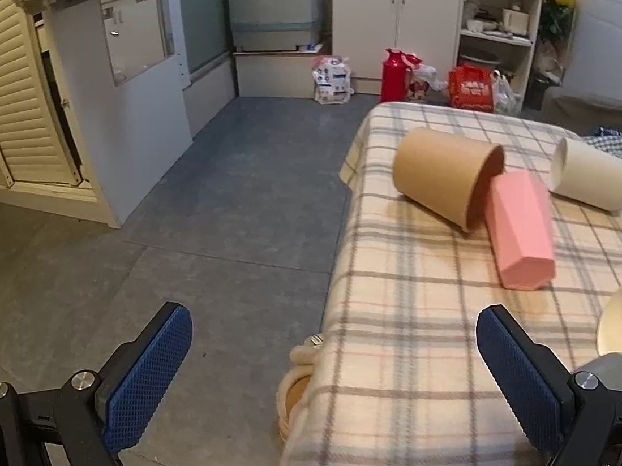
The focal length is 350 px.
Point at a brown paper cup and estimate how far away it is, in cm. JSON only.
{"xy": [445, 171], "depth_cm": 29.2}
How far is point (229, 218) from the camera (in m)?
1.12
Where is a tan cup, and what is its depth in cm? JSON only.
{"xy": [586, 174], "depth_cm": 32.5}
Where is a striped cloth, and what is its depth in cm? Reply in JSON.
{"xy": [407, 452], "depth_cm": 16.9}
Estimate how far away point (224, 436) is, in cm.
58.6
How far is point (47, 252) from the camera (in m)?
0.94
